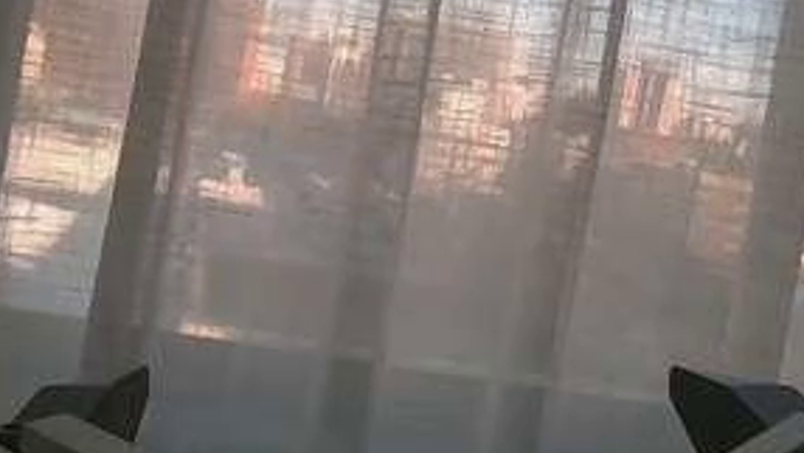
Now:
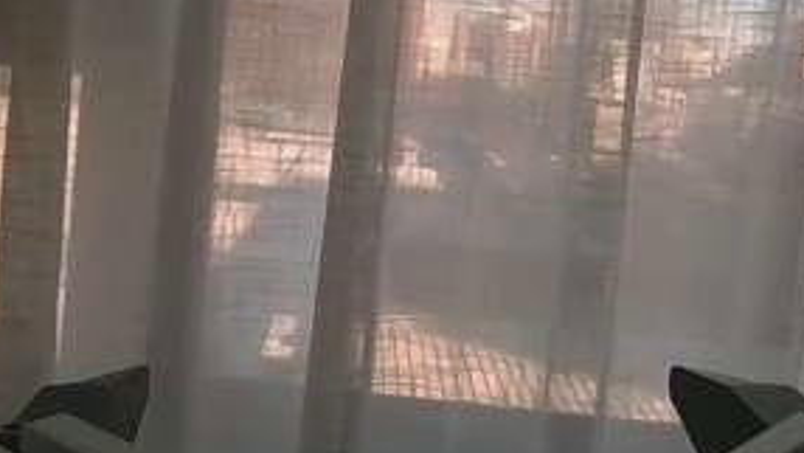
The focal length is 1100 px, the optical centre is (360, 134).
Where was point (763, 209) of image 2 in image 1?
[547, 153]
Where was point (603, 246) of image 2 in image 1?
[396, 179]
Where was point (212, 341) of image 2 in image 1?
[0, 251]
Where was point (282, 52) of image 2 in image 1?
out of view
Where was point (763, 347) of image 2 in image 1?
[539, 284]
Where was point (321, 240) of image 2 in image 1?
[120, 154]
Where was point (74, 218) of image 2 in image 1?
out of view
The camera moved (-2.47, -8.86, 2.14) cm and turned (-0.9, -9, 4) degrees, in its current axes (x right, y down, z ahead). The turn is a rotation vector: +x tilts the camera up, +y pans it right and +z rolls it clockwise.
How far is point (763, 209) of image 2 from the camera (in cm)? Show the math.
Match in image 1: (547, 153)
Lens distortion: small
Without the rotation = (547, 153) rotated by (0.9, 9, -4) degrees = (731, 116)
Shift in y = 116 - 209 = -93 px
Pixels from centre = 116 - 134 = -18 px
Depth = (focal length * move down - pixels from centre * move ahead) / shift = (1100 * (-8.86) - (-18) * 2.14) / (-93) = (-9746 - (-38.52)) / (-93) = -9707.48 / (-93) = 104.4 cm
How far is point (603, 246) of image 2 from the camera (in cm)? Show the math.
Match in image 1: (396, 179)
Lens distortion: small
Without the rotation = (396, 179) rotated by (0.9, 9, -4) degrees = (574, 154)
Shift in y = 154 - 246 = -92 px
Pixels from centre = 154 - 134 = 20 px
Depth = (focal length * move down - pixels from centre * move ahead) / shift = (1100 * (-8.86) - 20 * 2.14) / (-92) = (-9746 - 42.8) / (-92) = -9788.8 / (-92) = 106.4 cm
